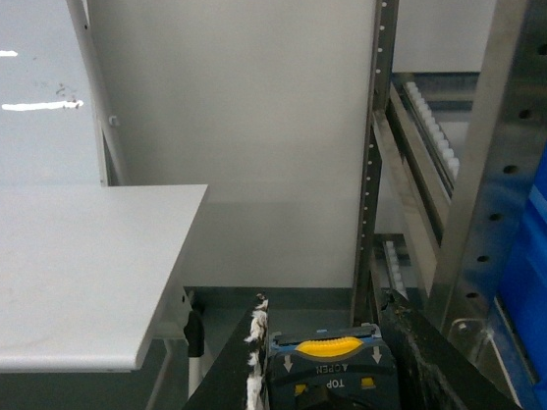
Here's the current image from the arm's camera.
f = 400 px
How far away does the point at column 242, row 367 sit from the point where this was shot? approx. 7.1 centimeters
Please tell me the depth of the point at column 309, row 339 as seen from the camera. approx. 8.8 centimeters
The point at column 87, row 159 is further than the point at column 234, row 396 by how much? approx. 89.4 centimeters
Please tell me whether the point at column 14, row 247 or the point at column 471, row 179 is farther from the camera. the point at column 14, row 247
Where along the depth axis is the point at column 215, row 394, counting from the camera? approx. 6.6 centimeters
